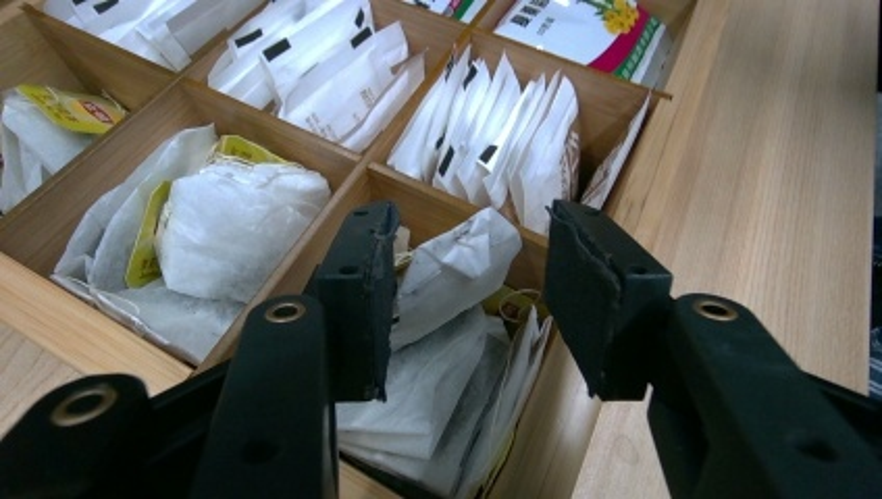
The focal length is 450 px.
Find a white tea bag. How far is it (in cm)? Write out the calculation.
Pixel: (244, 208)
Endpoints: (235, 299), (249, 167)
Apparent size = √((249 - 235)² + (299 - 167)²) = 133 px
Actual size ≈ 3.9 cm
Distance from the camera = focal length · actual size / apparent size = 450 · 3.9 / 133 = 13.2 cm
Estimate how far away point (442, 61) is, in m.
0.148
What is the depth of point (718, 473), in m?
0.051
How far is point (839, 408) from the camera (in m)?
0.057
